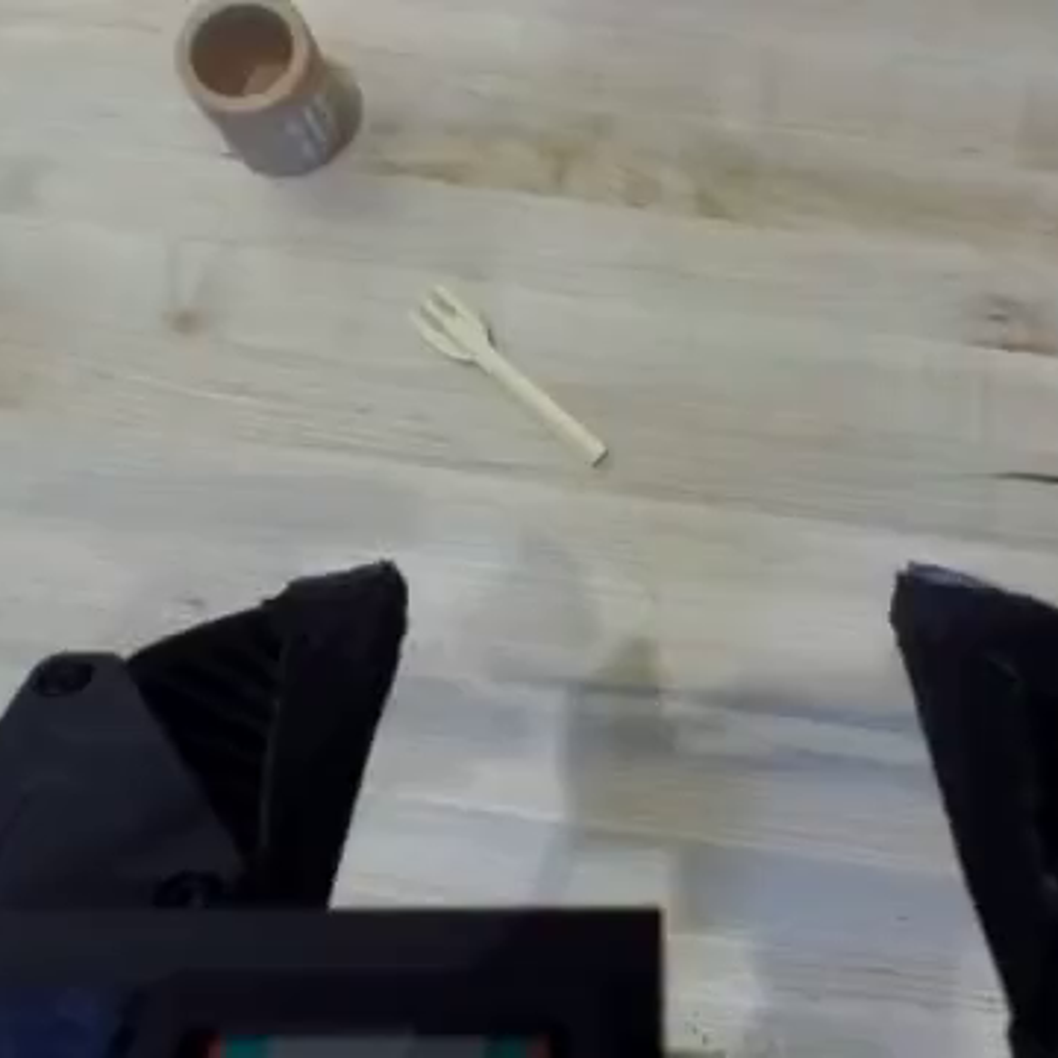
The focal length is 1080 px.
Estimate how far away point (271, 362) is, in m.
0.49
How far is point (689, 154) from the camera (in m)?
0.51
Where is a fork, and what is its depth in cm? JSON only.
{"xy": [509, 365], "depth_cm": 49.2}
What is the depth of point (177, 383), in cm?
49.4
